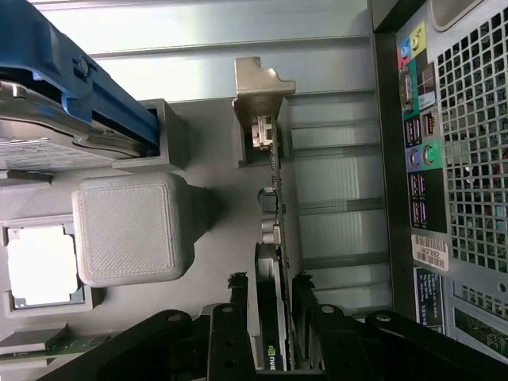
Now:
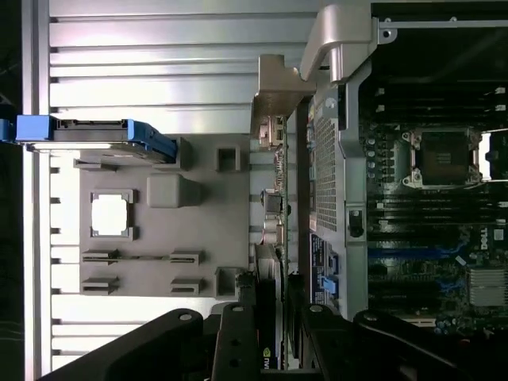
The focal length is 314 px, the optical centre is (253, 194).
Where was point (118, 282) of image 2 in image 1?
out of view
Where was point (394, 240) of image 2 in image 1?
out of view
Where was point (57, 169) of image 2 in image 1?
out of view
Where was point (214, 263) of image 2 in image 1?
hidden
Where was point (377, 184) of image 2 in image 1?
out of view
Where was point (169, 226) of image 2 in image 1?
[158, 274]
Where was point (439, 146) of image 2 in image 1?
out of view
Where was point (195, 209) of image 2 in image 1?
[204, 240]
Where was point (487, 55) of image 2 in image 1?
out of view
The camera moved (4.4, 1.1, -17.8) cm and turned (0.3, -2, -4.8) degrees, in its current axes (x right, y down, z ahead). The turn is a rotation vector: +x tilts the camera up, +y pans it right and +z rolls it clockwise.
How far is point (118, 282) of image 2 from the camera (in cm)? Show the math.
In image 1: out of view, so can't triangulate
Estimated depth ≈ 39.4 cm
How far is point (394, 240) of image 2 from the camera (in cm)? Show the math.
In image 1: out of view, so can't triangulate
Estimated depth ≈ 37.9 cm
